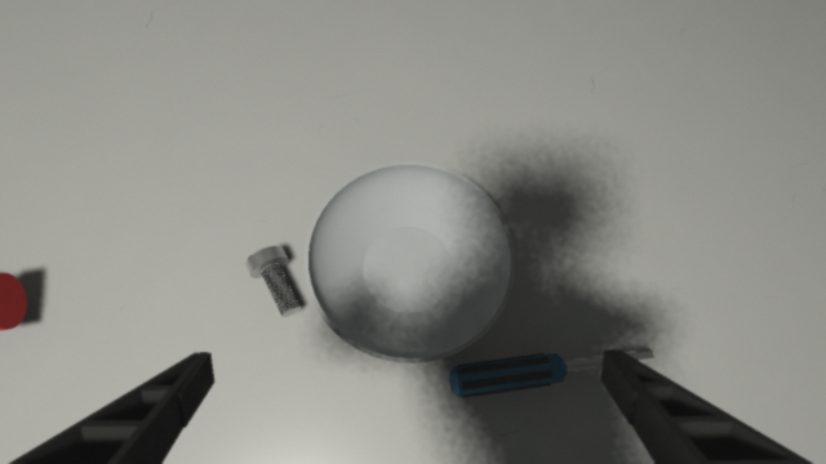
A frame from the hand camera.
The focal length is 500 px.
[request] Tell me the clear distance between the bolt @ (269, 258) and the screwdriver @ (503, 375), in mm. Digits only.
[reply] 91
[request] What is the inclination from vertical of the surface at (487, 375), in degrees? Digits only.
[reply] 83
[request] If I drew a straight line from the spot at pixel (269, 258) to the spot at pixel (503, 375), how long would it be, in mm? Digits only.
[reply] 145
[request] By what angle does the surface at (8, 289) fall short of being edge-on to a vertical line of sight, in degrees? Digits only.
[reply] 0
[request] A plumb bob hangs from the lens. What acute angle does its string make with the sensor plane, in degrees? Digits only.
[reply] 70
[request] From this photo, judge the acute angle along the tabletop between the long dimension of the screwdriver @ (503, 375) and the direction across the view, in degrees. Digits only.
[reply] 8
